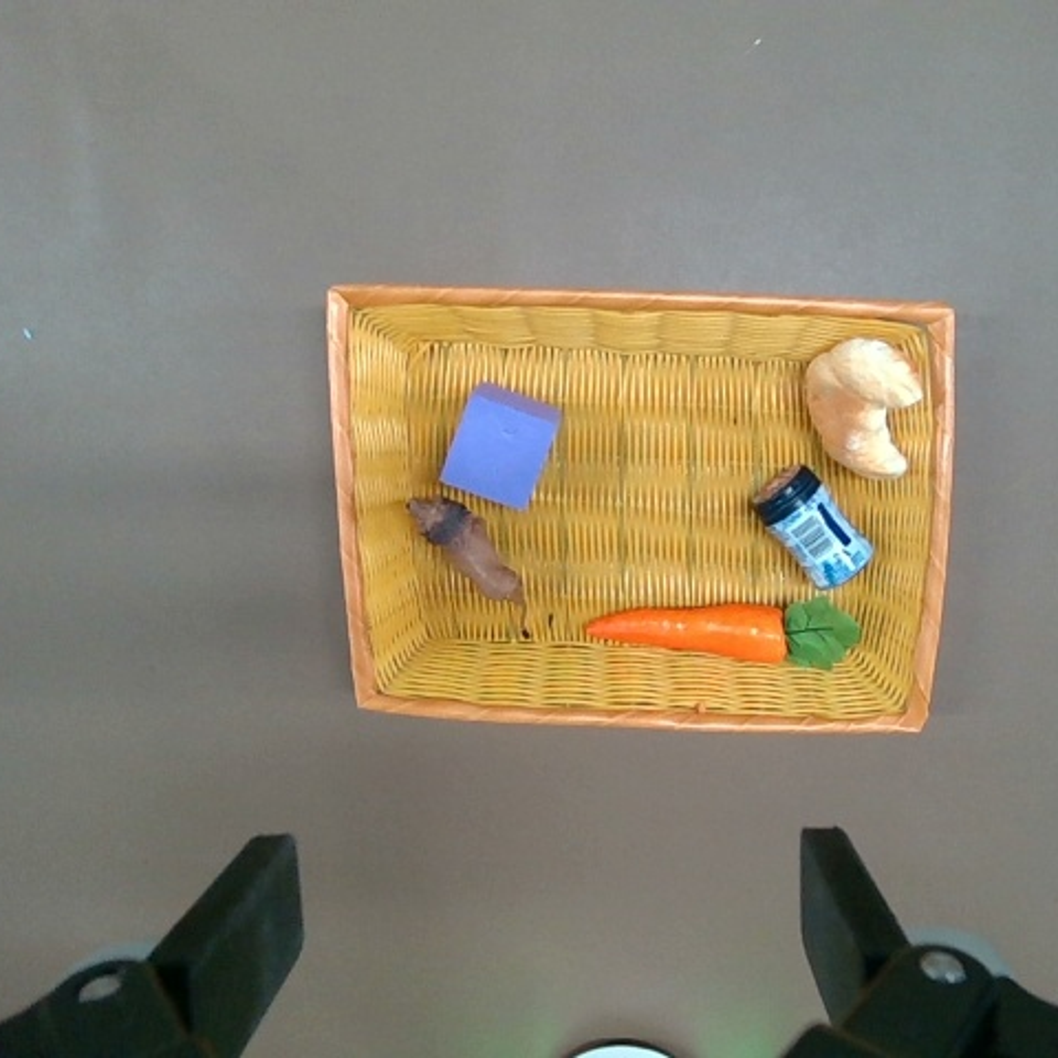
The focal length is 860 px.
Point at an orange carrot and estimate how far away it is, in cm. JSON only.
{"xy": [739, 629], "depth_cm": 60.3}
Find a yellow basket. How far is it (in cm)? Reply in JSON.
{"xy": [679, 386], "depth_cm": 59.0}
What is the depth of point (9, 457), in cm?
61.5
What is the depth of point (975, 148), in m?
0.560
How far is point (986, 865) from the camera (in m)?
0.661
